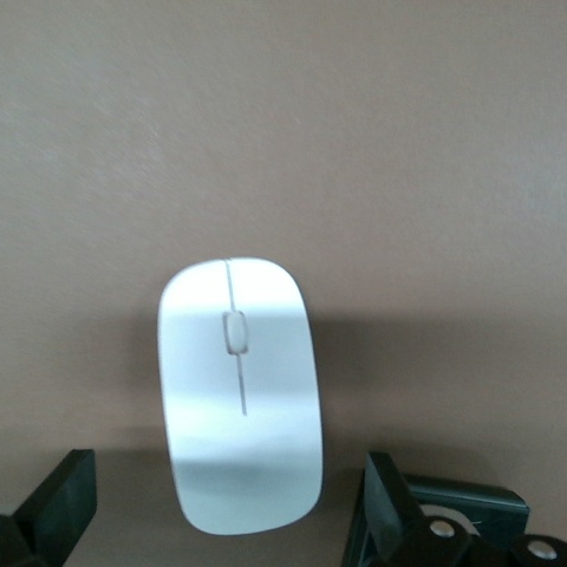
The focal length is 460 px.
The mouse at (234,333) is how far from the camera? A rough figure will do. Approx. 169mm
How long would the mouse at (234,333) be if I held it up to a ruler? A rough figure will do. Approx. 108mm
Does the width of the mouse at (234,333) exceed 20mm? (Y/N) Y
